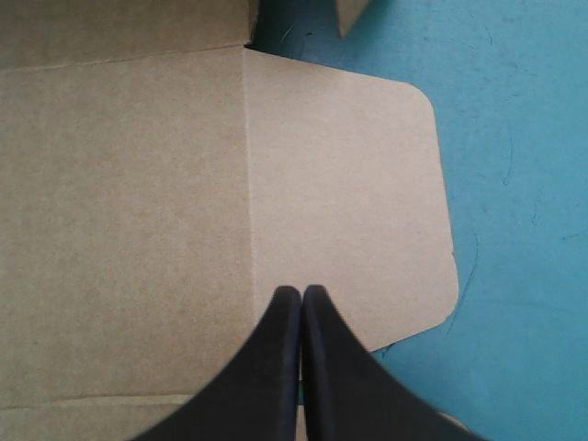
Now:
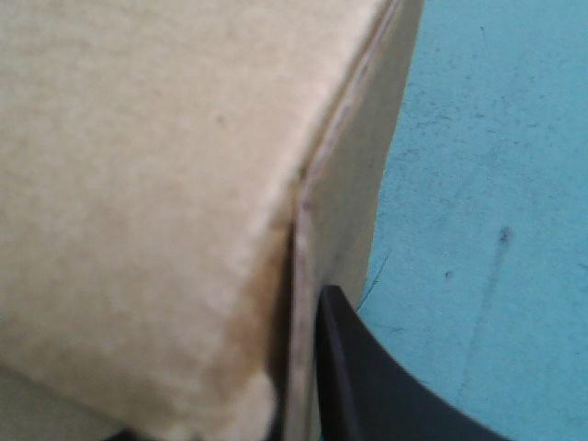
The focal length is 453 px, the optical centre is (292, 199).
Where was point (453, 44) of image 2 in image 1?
out of view
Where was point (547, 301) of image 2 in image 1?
out of view
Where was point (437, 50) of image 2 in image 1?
out of view
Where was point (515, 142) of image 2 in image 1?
out of view
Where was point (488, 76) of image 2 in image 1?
out of view
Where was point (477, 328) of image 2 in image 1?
out of view
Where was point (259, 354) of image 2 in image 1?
on the gripper
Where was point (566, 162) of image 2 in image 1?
out of view
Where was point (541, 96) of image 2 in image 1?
out of view
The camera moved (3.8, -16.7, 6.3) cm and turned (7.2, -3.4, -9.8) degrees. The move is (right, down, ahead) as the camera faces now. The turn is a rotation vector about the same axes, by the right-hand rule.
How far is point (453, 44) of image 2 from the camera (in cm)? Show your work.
Match in image 1: out of view, so can't triangulate
Estimated depth ≈ 30.1 cm
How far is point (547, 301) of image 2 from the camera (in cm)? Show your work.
Match in image 1: out of view, so can't triangulate
Estimated depth ≈ 22.8 cm
